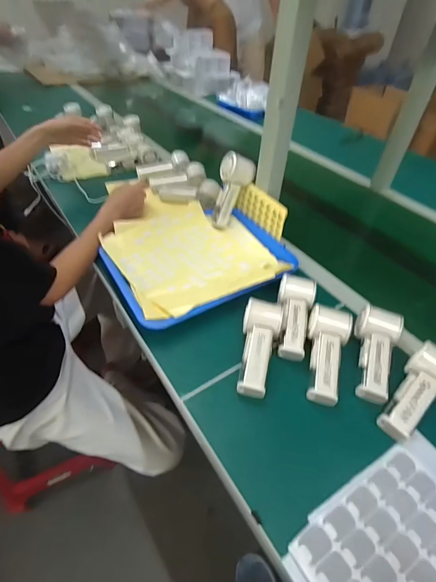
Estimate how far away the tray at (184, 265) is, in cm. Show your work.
Opposite edges: (139, 308), (253, 231)
Real size ≈ 27.8 cm
Size in pixels = √((253 − 139)² + (308 − 231)²) = 138 px
Focal length ≈ 320 px
Distance = focal length × real size ÷ size in pixels = 320 × 27.8 ÷ 138 = 64.5 cm
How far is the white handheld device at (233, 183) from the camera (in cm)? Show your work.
Opposite edges: (247, 158), (213, 226)
Real size ≈ 16.7 cm
Size in pixels = √((247 − 213)² + (226 − 158)²) = 76 px
Distance = focal length × real size ÷ size in pixels = 320 × 16.7 ÷ 76 = 70.3 cm
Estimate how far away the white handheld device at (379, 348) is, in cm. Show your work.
Opposite edges: (382, 308), (363, 399)
Real size ≈ 14.1 cm
Size in pixels = √((382 − 363)² + (399 − 308)²) = 93 px
Distance = focal length × real size ÷ size in pixels = 320 × 14.1 ÷ 93 = 48.5 cm
